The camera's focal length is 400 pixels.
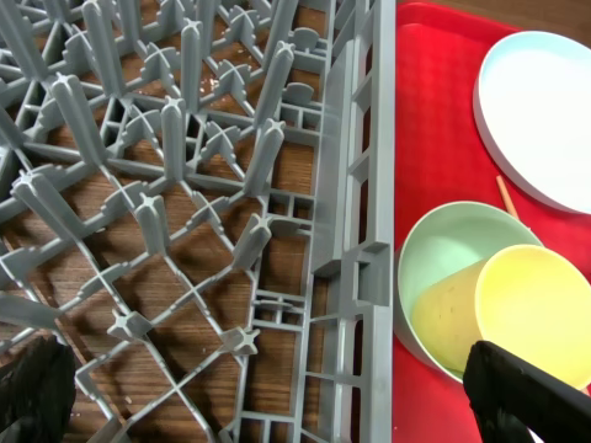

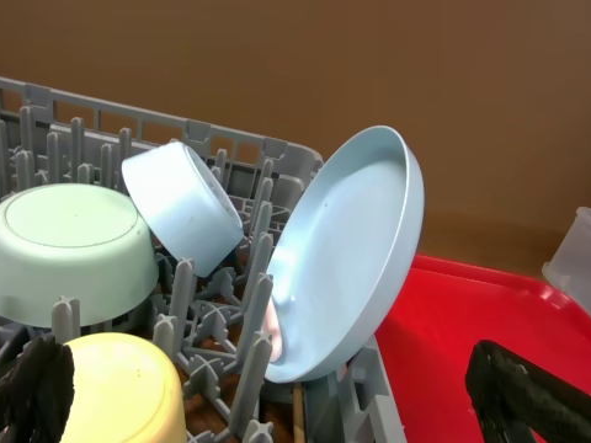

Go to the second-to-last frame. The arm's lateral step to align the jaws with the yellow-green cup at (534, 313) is 155 mm to the right.
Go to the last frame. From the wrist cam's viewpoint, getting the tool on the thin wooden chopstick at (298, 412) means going down.
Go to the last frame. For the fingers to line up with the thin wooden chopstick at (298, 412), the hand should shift 19 mm to the right.
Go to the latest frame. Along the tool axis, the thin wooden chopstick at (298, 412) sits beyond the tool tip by 107 mm.
